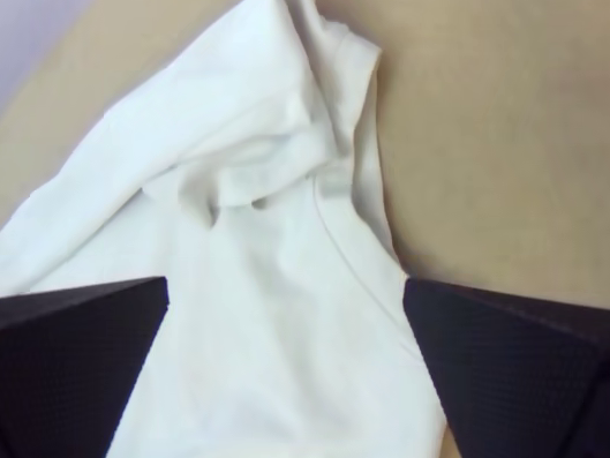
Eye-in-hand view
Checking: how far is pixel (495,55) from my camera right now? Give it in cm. roughly 19.2 cm
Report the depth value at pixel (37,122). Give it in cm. roughly 38.2 cm
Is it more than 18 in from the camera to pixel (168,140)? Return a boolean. false
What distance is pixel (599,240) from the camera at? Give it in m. roughly 0.174 m
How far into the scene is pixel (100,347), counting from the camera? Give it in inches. roughly 2.8 in
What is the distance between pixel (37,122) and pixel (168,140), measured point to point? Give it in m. roughly 0.279 m
